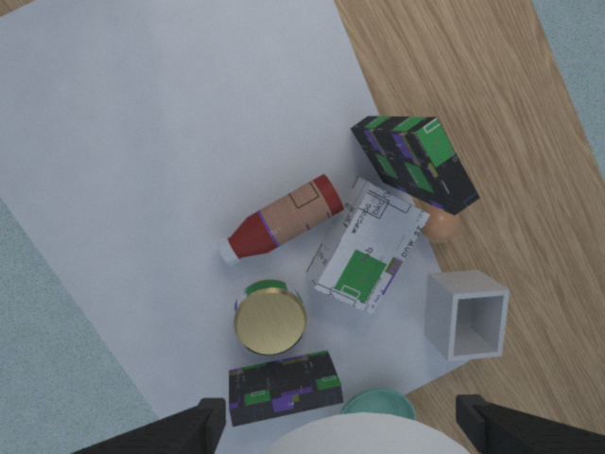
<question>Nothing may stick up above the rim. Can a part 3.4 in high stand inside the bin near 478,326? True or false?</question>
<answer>false</answer>
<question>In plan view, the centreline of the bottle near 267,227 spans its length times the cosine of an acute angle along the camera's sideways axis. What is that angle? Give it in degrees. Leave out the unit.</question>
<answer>28</answer>
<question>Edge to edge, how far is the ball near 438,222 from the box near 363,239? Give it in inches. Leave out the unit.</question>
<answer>0.4</answer>
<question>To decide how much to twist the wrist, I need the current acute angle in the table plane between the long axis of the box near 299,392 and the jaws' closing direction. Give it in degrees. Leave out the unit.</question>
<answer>6</answer>
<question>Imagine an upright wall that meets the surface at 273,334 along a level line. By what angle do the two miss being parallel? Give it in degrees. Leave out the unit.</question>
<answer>90</answer>
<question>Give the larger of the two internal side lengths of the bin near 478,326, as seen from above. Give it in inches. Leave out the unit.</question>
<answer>2.9</answer>
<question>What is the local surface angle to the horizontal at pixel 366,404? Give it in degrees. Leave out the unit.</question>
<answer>0</answer>
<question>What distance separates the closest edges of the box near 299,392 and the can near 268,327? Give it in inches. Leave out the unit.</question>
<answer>1.0</answer>
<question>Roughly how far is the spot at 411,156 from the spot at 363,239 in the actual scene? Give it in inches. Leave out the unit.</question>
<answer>5.4</answer>
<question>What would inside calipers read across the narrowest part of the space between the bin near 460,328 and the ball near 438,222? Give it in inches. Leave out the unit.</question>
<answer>1.9</answer>
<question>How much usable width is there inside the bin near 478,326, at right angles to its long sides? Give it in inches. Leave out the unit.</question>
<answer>2.2</answer>
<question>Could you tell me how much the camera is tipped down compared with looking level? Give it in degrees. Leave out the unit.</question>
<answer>73</answer>
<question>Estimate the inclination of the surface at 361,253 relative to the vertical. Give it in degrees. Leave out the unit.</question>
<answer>90</answer>
